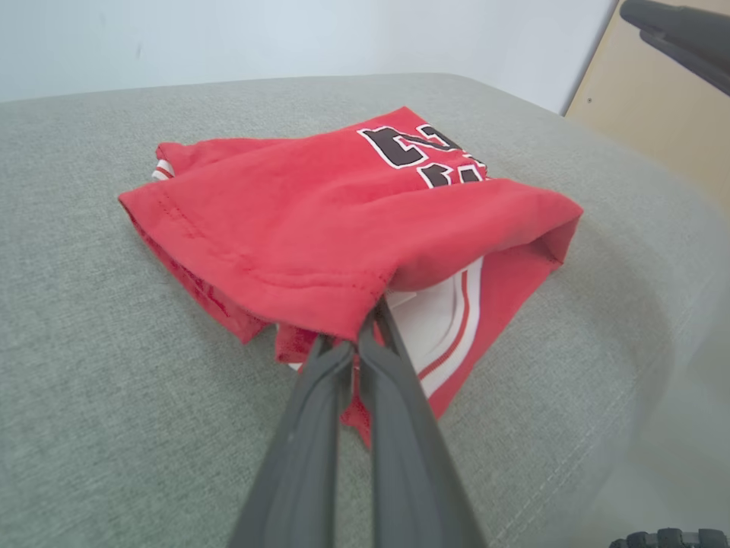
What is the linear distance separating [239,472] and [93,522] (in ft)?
0.149

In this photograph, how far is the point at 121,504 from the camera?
10.7 centimetres

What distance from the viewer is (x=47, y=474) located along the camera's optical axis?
0.108 meters

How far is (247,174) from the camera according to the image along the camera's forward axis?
196 millimetres

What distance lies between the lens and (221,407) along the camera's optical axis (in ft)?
0.449

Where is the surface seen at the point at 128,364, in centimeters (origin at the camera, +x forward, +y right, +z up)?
(13.9, -9.4, -3.6)

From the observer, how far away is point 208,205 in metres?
0.179

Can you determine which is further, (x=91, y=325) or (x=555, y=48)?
(x=555, y=48)

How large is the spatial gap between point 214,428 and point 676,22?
0.939ft

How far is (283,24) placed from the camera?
1.856 feet

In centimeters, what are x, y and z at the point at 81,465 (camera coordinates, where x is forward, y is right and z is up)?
(11.2, -9.4, -6.3)

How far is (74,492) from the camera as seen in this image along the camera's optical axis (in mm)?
107

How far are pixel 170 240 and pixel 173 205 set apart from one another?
2.2 centimetres

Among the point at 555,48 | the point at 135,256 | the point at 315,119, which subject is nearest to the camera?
the point at 135,256

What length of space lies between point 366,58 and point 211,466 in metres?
0.737

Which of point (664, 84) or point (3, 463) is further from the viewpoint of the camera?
point (664, 84)

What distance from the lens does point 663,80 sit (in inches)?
42.81

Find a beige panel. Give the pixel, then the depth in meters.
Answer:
(686,153), 1.100 meters
